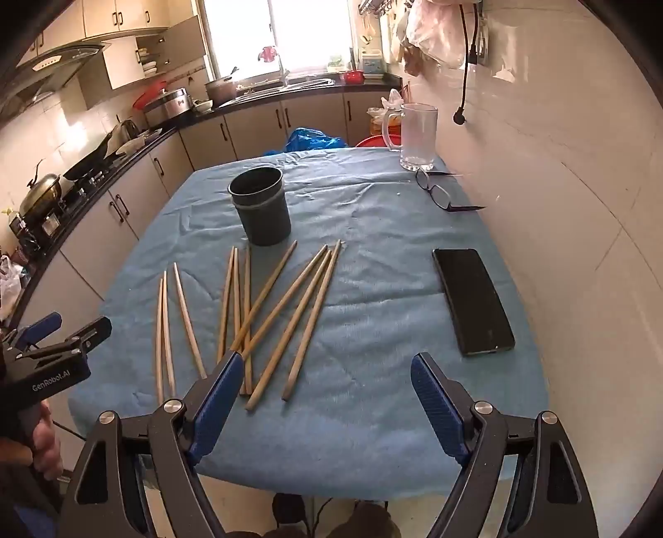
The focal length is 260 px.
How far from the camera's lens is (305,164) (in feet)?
1.83

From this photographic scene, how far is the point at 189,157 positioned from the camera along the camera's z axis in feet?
4.63

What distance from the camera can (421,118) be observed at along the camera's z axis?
16.01 inches

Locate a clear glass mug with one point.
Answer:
(416, 137)

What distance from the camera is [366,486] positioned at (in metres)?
0.17

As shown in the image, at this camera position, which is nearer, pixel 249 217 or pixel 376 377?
pixel 376 377

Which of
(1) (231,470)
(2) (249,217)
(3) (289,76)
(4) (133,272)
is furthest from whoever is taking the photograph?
(3) (289,76)

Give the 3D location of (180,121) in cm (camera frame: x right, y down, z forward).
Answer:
(-96.1, -108.0, 119.7)

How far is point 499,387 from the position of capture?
0.21m

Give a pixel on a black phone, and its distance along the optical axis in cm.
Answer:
(473, 299), 27.8 cm

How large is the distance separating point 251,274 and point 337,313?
139 millimetres

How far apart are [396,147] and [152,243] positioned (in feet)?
1.90

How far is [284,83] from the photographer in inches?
53.16

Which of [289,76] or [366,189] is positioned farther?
[289,76]

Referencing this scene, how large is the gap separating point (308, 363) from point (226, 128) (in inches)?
62.82

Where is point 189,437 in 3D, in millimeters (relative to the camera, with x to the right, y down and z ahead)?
(-43, 48, 61)

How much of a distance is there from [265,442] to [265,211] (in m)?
0.29

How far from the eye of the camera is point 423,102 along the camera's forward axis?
0.83m

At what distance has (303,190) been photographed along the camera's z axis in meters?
0.48

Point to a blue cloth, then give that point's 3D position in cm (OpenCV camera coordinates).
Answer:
(373, 289), at (5.7, 0.5, 31.5)
